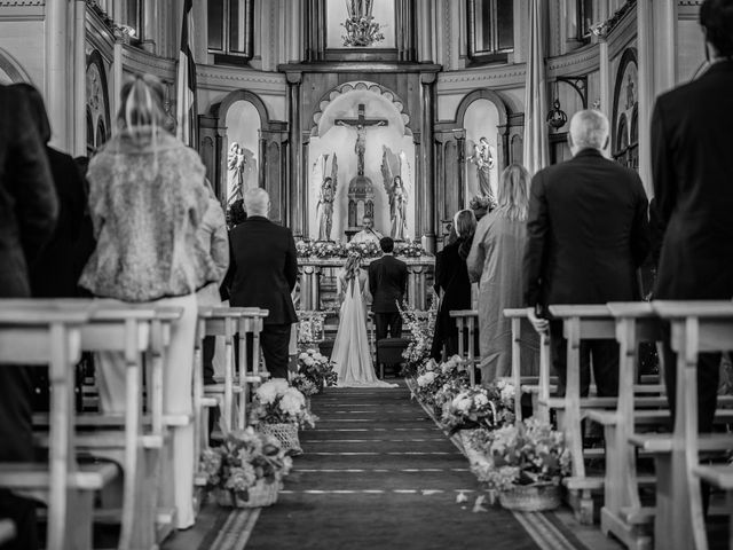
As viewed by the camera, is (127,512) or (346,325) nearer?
(127,512)

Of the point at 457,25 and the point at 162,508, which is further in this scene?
the point at 457,25

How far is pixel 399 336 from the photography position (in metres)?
13.5

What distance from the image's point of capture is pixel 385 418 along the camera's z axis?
8.80 meters

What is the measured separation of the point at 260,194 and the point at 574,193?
2787mm

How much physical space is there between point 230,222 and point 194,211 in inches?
160

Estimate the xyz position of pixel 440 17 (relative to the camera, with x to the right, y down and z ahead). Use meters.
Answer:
(1.28, -4.44, 19.14)

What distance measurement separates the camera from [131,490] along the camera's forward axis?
371 cm

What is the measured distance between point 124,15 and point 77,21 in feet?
13.3

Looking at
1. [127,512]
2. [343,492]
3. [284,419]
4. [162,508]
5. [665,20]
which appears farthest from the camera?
[665,20]

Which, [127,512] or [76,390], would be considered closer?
[127,512]

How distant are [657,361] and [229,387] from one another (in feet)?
10.5

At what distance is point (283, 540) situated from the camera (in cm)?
433

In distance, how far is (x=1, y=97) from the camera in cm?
344

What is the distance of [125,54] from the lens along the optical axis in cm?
1609

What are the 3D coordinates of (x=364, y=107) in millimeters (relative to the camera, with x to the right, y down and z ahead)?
(-30, -2947, 19453)

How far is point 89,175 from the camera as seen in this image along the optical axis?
14.2ft

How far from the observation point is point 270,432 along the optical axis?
6.58m

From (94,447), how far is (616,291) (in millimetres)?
2516

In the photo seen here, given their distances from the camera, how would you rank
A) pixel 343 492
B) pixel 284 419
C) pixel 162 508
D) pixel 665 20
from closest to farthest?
1. pixel 162 508
2. pixel 343 492
3. pixel 284 419
4. pixel 665 20

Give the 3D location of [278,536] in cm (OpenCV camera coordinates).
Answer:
(-35, 104, 439)

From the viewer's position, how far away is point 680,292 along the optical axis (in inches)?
150

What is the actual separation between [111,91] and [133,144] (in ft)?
37.2
